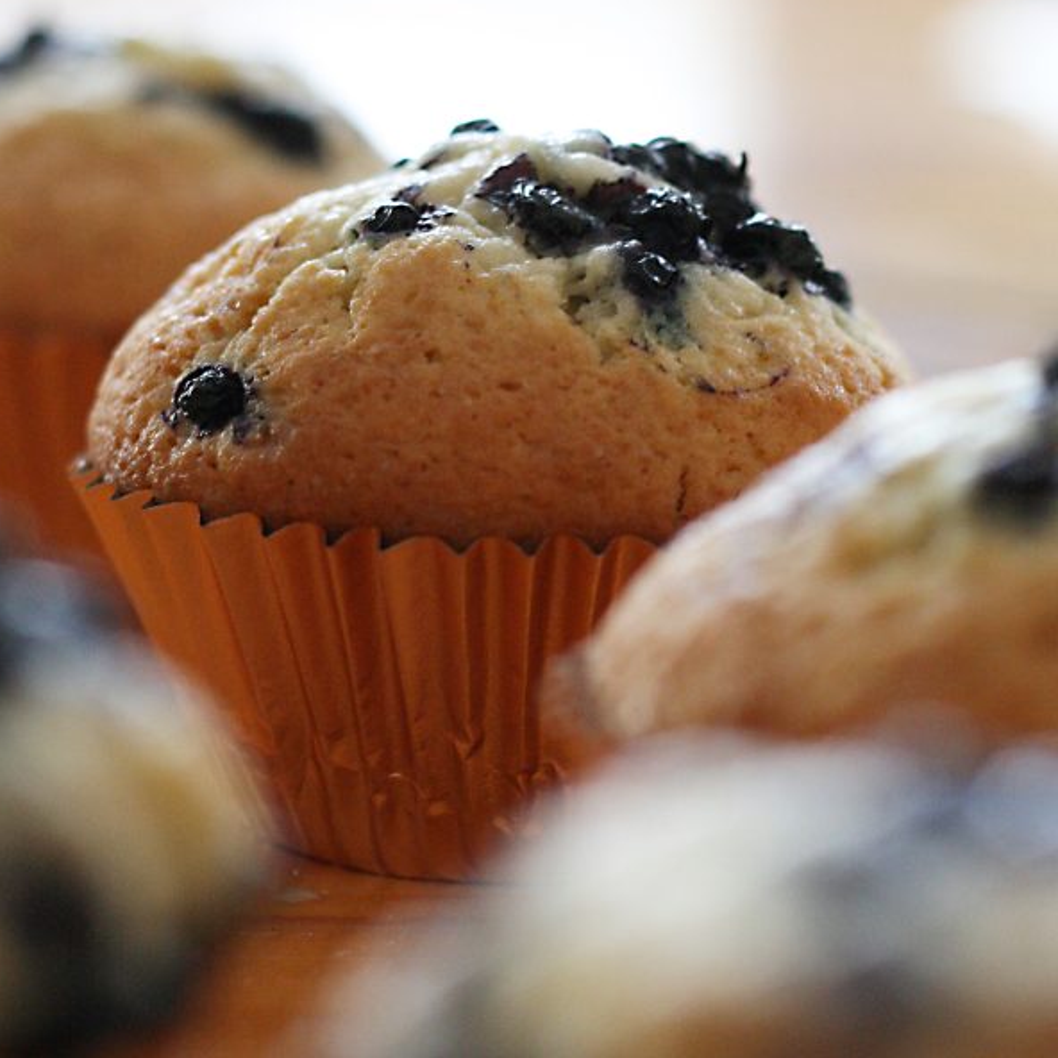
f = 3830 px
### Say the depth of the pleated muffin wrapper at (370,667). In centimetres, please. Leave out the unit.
33.4

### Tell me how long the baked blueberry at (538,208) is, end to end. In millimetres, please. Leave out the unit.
10

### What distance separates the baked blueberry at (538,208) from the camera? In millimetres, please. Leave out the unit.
331

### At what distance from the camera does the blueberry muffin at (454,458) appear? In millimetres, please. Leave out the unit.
323

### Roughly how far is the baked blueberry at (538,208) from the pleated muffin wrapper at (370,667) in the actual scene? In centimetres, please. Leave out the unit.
4.3

